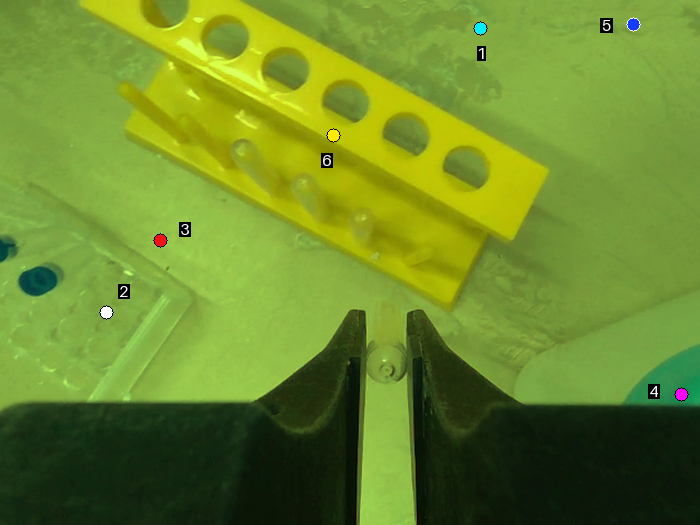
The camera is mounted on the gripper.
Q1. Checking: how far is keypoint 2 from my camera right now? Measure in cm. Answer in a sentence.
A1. The range from the camera to keypoint 2 is 30.7 cm.

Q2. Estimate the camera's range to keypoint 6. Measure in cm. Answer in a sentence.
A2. In this image, the depth of keypoint 6 is roughly 21.8 cm.

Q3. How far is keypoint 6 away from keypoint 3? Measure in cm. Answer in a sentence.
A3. Keypoint 6 and keypoint 3 sit about 15.2 cm from each other.

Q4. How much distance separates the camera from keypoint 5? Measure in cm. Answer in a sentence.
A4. Measured from the camera, keypoint 5 is 30.9 cm away.

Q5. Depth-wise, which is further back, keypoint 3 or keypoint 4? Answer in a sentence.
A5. Depth comparison of keypoint 3 and keypoint 4: the farther is keypoint 3.

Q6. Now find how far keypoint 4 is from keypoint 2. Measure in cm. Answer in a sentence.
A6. In the real scene, keypoint 2 and keypoint 4 are separated by 30.6 cm, point to point.

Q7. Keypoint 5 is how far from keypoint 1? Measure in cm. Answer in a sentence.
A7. The vector from keypoint 1 to keypoint 5 has a length of 10.8 cm.

